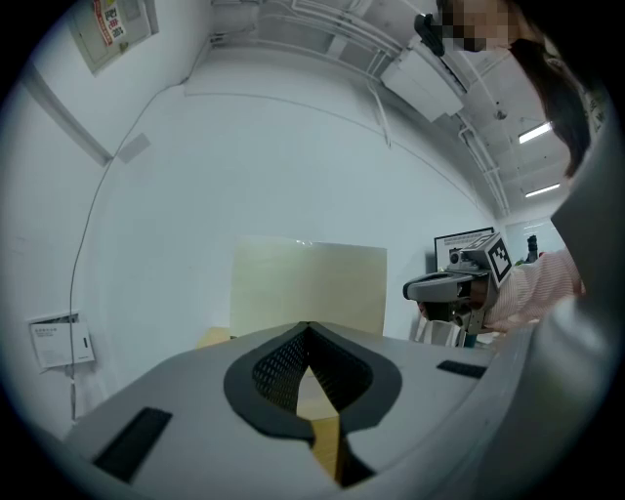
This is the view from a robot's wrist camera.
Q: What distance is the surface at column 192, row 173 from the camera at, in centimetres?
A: 57.3 centimetres
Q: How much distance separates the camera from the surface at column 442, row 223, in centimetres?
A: 118.7 centimetres
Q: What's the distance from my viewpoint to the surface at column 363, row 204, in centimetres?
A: 85.9 centimetres
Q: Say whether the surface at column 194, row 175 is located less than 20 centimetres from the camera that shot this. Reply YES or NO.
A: NO
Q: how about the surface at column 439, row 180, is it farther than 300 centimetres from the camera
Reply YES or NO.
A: NO
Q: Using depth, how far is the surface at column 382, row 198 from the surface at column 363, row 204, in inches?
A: 7.3 inches
